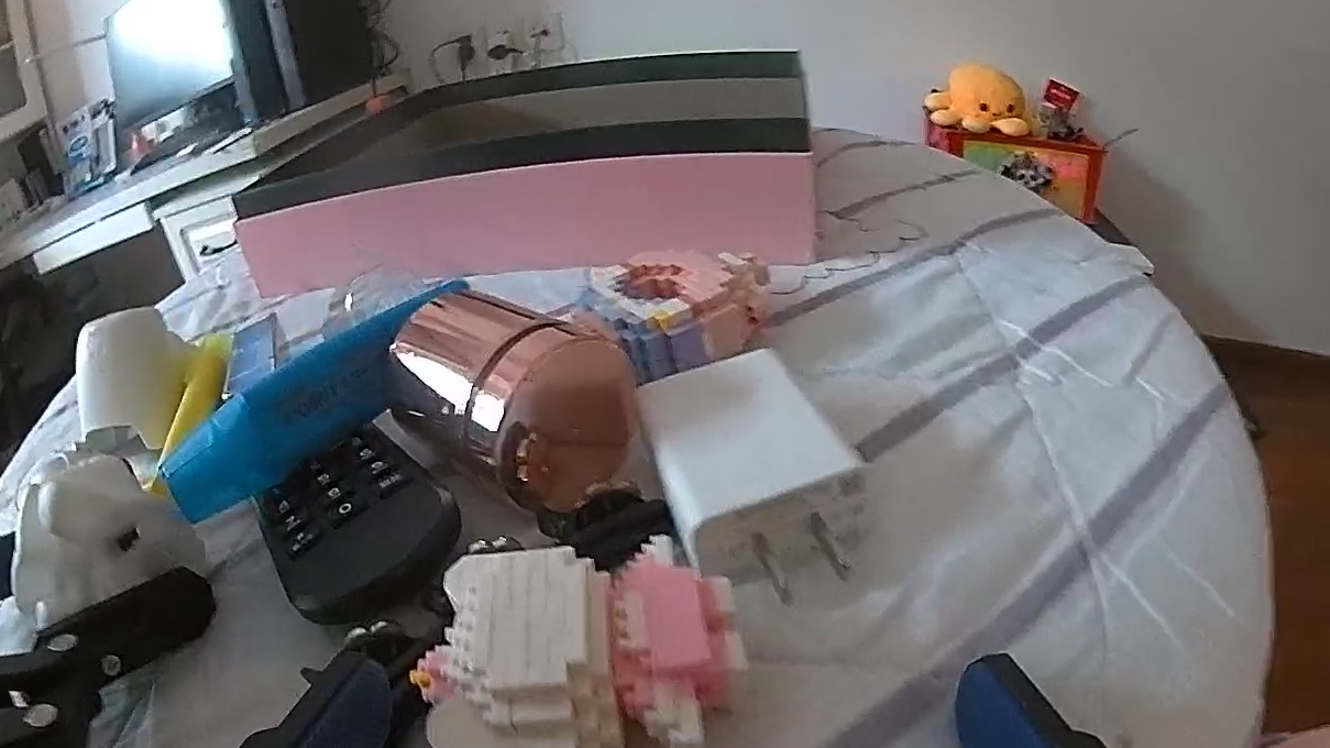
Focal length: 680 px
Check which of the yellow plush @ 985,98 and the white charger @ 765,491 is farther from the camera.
The yellow plush

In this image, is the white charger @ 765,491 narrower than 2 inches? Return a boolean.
True

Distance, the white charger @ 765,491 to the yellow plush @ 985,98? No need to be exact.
46 inches

